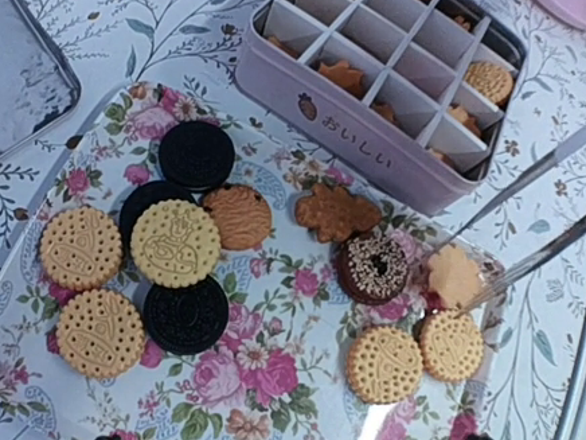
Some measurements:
Could you estimate how far the small pale cookie seen at <453, 276> is from the camera?
A. 9 cm B. 16 cm C. 29 cm
C.
Range to the cookies seen at <175, 242>?
A. 86 cm B. 45 cm C. 24 cm
C.
which is nearer, the spot at pixel <405, 222> or the spot at pixel <325, 398>
A. the spot at pixel <405, 222> B. the spot at pixel <325, 398>
B.
What is the distance between the camera and the spot at pixel <581, 182>?
A. 20 cm B. 38 cm
B.
Distance of the spot at pixel <139, 409> from the lens?
A. 12 cm B. 22 cm
B.
Which one is closer up, the spot at pixel <381, 417> or the spot at pixel <191, 27>?
A. the spot at pixel <191, 27> B. the spot at pixel <381, 417>
B.
